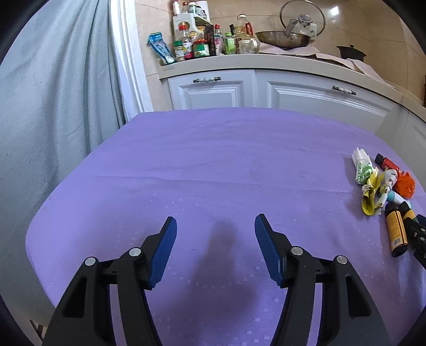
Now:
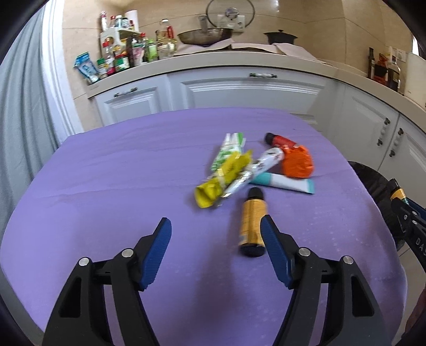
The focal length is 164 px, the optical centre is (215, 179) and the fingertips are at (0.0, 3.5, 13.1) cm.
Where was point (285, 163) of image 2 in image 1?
[399, 185]
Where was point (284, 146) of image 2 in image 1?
[397, 170]
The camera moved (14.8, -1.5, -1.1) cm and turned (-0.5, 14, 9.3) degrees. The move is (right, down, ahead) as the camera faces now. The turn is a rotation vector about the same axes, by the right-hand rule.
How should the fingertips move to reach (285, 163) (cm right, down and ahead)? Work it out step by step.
Same point in image 1: (399, 185)
Lens distortion: too large to triangulate
Estimated depth ≈ 19.1 cm
Right of the camera ≈ 8.8 cm
Down from the camera ≈ -1.9 cm
Offset = (right, down, depth) - fingertips = (8.8, -1.9, 19.1) - (0.0, 3.5, 13.1) = (8.8, -5.4, 6.0) cm
Is that point where the fingertips would close? no
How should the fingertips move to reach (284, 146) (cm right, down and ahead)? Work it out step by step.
Same point in image 1: (397, 170)
Lens distortion: too large to triangulate
Estimated depth ≈ 20.9 cm
Right of the camera ≈ 9.6 cm
Down from the camera ≈ -4.5 cm
Offset = (right, down, depth) - fingertips = (9.6, -4.5, 20.9) - (0.0, 3.5, 13.1) = (9.6, -8.0, 7.8) cm
Is that point where the fingertips would close? no
